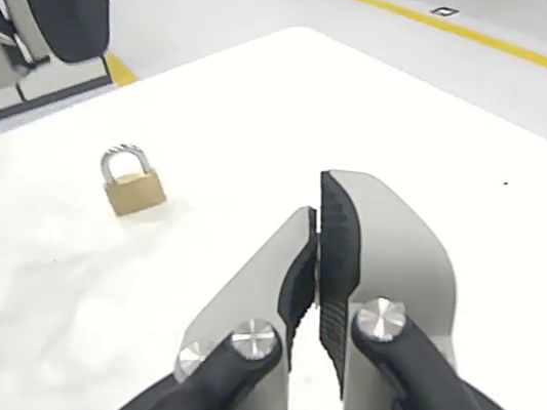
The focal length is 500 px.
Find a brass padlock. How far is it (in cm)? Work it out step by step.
Location: (129, 193)
Edges: (105, 186), (153, 170)
Apparent size = √((153 − 105)² + (186 − 170)²) = 51 px
Physical size ≈ 4.2 cm
Depth = focal length × physical size ÷ apparent size = 500 × 4.2 ÷ 51 = 41.2 cm
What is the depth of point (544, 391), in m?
0.263
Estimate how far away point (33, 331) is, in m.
0.334
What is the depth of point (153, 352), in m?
0.311
